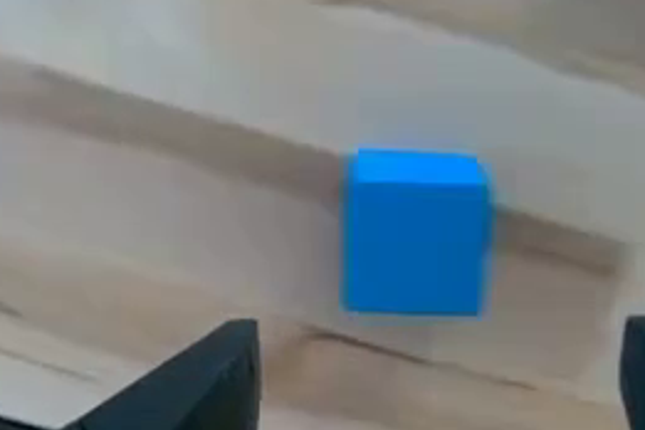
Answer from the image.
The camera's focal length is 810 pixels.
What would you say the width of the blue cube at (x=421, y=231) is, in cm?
around 3.2 centimeters
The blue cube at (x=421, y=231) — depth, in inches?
around 6.8 inches
